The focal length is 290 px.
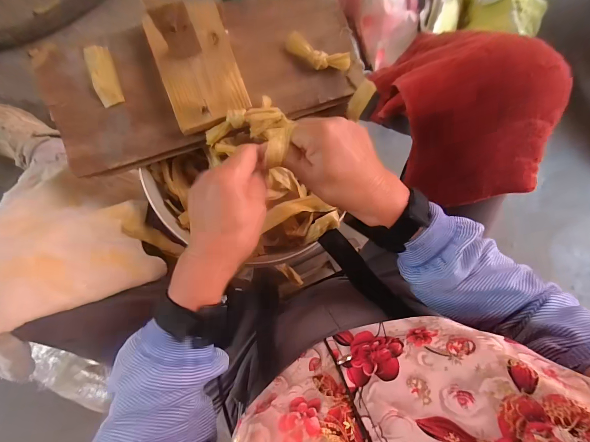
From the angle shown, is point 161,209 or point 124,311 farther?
point 161,209

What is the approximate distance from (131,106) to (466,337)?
1.429 feet

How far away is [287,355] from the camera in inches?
12.05

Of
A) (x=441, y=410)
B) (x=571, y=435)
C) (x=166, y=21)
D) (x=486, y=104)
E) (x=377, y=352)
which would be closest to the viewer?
(x=571, y=435)

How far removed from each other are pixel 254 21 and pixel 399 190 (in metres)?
0.307

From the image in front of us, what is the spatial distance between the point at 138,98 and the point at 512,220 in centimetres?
85.5

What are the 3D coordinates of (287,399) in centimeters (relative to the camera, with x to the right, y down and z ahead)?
(-0.6, 14.2, 22.9)

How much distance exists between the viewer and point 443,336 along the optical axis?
220 mm

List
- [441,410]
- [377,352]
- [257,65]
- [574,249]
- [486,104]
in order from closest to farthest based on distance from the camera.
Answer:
[441,410], [377,352], [486,104], [257,65], [574,249]

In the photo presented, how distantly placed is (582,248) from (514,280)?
0.707 m

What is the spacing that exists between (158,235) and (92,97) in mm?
196

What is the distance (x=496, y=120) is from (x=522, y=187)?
0.252 ft

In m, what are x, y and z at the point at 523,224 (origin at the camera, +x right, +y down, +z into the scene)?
(0.583, 0.008, 0.736)

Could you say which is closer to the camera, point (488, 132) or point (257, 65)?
point (488, 132)

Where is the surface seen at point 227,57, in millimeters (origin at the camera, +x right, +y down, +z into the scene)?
(-84, -205, 362)

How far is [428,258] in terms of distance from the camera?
0.893 feet

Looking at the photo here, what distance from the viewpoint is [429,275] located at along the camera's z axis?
27.6 cm

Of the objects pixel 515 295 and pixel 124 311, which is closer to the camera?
pixel 515 295

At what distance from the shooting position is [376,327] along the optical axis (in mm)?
262

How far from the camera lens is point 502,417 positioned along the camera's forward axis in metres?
0.161

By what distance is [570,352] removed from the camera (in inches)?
8.05

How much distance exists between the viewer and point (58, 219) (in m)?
0.354

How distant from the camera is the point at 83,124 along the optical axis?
0.363 metres
